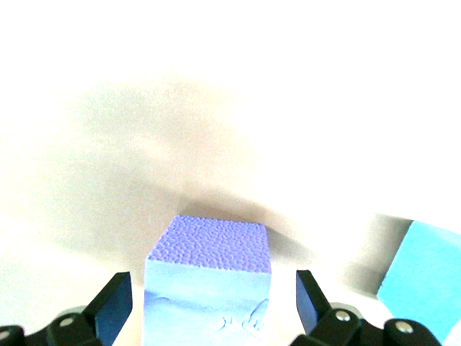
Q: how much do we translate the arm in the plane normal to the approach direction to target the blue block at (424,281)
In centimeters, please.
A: Correction is 12.2 centimetres to the right and 0.2 centimetres down.
